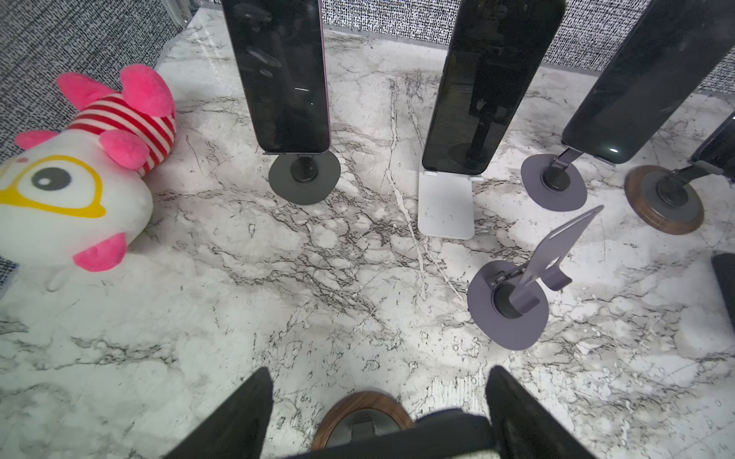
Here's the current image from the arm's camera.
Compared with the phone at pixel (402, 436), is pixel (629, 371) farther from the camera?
Yes.

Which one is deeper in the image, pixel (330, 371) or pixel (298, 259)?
Pixel (298, 259).

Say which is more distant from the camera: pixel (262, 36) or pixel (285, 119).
Pixel (285, 119).

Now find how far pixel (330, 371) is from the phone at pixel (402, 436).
20 centimeters.

